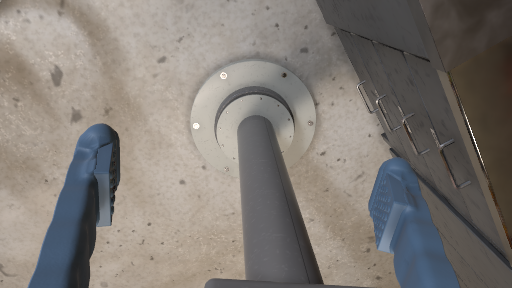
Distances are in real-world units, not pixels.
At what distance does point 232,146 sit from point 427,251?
132.8 cm

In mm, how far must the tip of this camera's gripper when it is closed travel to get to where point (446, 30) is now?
517

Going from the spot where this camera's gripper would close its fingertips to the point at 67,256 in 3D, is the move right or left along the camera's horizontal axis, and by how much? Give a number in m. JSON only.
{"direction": "left", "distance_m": 0.048}

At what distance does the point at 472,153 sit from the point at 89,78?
1.352 metres

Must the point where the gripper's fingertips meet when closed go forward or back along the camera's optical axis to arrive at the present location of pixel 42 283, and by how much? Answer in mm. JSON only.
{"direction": "back", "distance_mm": 92}

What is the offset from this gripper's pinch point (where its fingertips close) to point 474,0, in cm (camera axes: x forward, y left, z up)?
(36.0, -33.6, 23.1)

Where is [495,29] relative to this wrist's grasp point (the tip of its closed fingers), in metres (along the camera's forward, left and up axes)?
(0.380, -0.381, 0.193)

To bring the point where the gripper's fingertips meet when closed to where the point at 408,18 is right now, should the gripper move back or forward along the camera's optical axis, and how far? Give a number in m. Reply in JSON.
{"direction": "forward", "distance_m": 0.450}

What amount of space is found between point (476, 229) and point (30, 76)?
1666mm

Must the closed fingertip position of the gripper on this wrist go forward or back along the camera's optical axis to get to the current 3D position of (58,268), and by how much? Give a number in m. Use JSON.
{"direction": "back", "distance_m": 0.086}

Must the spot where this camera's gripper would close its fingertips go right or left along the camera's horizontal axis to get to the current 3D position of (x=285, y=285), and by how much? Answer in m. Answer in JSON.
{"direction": "right", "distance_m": 0.049}

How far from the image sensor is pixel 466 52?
1.863 ft

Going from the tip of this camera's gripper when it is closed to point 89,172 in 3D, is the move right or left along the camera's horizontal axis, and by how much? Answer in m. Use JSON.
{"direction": "left", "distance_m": 0.059}

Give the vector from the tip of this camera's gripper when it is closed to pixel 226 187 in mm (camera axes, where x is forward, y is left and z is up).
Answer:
(1497, 138, -194)

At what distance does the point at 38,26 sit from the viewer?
1.333 m

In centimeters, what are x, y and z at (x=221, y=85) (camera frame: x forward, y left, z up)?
(142.7, 14.0, 23.7)

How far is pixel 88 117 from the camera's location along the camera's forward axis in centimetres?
148.8

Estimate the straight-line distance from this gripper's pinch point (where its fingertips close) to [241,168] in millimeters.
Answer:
898

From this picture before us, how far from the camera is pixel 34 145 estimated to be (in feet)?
4.990

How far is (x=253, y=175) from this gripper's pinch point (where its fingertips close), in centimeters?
78.8
